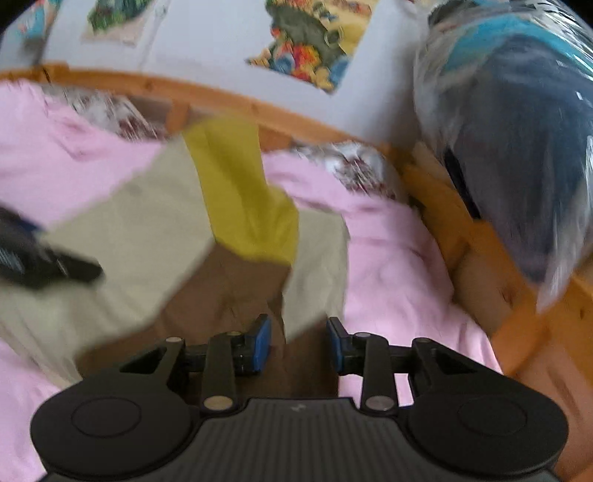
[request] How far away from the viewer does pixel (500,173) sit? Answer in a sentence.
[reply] Pixel (500,173) is at a depth of 7.7 inches.
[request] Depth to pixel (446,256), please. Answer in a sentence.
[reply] From the viewpoint of this photo, pixel (446,256) is 14.5 inches away.
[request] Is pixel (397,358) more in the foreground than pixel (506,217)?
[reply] yes
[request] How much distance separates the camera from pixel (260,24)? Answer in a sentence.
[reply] The estimated depth of pixel (260,24) from the camera is 19.3 inches.
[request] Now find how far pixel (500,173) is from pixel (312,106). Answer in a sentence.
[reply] Measured in 3D, the distance from pixel (312,106) to pixel (500,173) is 21.0 inches.
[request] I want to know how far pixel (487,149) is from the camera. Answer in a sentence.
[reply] The z-distance from the camera to pixel (487,149) is 8.3 inches.
